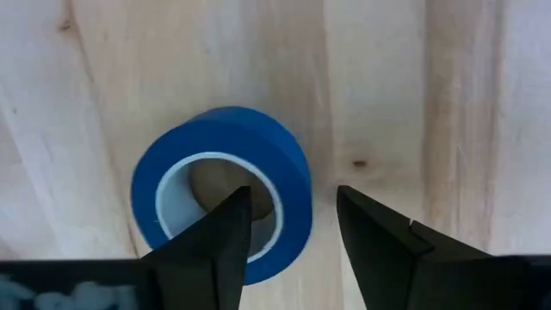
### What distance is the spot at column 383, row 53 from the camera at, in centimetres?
9.5 centimetres

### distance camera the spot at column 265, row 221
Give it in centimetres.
11.8 centimetres

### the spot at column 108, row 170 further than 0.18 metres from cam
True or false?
false

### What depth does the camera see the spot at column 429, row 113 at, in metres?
0.100 metres

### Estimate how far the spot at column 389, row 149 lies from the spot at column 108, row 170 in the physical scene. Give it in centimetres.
12.0 centimetres

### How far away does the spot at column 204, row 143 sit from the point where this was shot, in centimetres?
9.8 centimetres

